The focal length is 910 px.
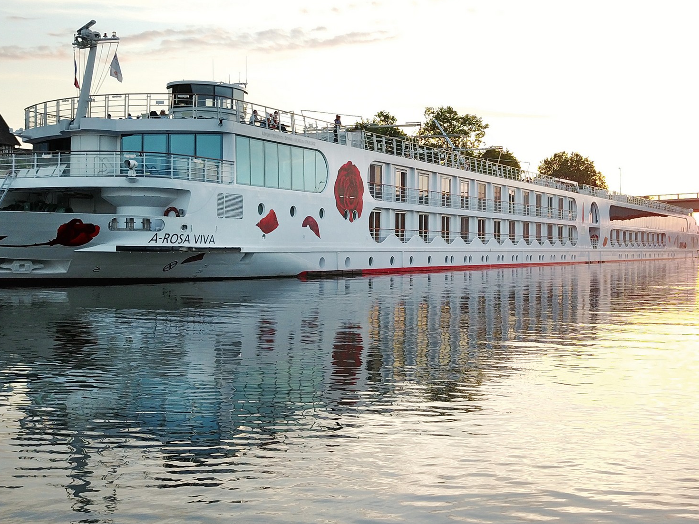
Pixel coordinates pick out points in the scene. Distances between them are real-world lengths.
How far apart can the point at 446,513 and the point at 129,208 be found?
3252cm

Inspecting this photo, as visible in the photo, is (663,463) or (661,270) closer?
(663,463)

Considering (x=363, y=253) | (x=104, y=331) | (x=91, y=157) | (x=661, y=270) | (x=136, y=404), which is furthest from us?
(x=661, y=270)

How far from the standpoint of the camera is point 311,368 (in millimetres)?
16395

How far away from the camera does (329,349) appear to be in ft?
62.5

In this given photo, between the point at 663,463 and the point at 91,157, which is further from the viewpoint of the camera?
the point at 91,157

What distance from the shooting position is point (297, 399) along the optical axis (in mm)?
13333

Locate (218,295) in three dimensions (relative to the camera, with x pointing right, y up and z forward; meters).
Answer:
(-4.84, -1.23, 34.02)

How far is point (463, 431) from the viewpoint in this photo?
11.1 meters

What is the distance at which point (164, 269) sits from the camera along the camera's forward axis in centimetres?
4004

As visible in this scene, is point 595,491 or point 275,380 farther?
point 275,380

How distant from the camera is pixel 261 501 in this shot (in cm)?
818

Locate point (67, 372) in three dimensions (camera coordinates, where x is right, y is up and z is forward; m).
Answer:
(-4.70, -1.84, 15.58)

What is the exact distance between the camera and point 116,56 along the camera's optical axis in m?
43.8

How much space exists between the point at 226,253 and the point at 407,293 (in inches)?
346

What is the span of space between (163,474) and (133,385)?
5435 mm

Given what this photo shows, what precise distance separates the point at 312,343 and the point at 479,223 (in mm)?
54057

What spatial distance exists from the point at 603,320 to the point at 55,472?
20.0 meters

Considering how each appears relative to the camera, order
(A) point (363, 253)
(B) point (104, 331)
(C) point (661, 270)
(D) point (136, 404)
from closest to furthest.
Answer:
(D) point (136, 404) < (B) point (104, 331) < (A) point (363, 253) < (C) point (661, 270)

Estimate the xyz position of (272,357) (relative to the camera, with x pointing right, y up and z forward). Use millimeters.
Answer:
(-1466, -1830, 17586)

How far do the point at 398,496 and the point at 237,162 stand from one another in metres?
35.1

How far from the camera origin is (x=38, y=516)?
25.6 ft

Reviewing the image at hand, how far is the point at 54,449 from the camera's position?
33.4ft
